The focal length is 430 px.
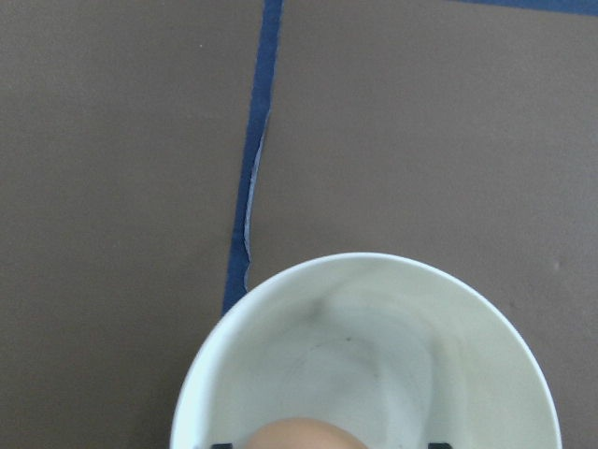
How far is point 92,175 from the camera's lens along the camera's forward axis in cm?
19.8

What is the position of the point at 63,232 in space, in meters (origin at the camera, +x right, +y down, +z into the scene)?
(-0.105, 0.002, 0.193)

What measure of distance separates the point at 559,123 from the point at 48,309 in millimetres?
250

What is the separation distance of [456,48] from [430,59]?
15mm

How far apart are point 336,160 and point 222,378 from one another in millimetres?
107

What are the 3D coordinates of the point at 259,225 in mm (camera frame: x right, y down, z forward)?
(-18, -1, 195)

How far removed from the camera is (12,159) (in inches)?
7.82

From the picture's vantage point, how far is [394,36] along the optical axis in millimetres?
216

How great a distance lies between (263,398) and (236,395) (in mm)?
12

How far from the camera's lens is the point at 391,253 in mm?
195

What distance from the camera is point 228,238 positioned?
0.194 meters

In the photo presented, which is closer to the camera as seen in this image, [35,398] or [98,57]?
[35,398]

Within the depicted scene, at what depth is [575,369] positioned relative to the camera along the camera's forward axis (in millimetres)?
187

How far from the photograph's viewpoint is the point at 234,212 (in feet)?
0.645

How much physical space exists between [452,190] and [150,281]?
14.2 centimetres

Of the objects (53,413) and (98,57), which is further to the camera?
(98,57)

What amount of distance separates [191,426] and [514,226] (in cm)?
16.1

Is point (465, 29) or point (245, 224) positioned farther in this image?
point (465, 29)

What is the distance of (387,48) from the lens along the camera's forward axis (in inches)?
8.45

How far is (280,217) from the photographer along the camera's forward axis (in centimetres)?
19.6

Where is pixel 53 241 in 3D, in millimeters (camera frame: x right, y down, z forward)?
(-109, 7, 192)
